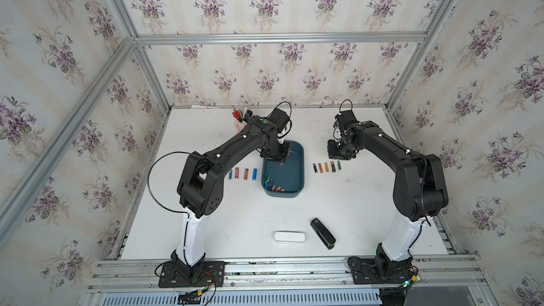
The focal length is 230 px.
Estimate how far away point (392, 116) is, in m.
1.254
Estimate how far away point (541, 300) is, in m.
0.602
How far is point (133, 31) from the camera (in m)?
0.921
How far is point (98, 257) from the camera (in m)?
0.775
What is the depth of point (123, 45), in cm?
89.5
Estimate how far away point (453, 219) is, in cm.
88.0
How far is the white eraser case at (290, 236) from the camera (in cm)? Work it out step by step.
Actual span ≈ 10.7 cm
Opposite edges: (274, 236), (305, 236)
Span in the image = 305 - 274 = 31 px
Distance = focal length · actual span / span in the image = 230 · 10.7 / 31 = 79.4 cm
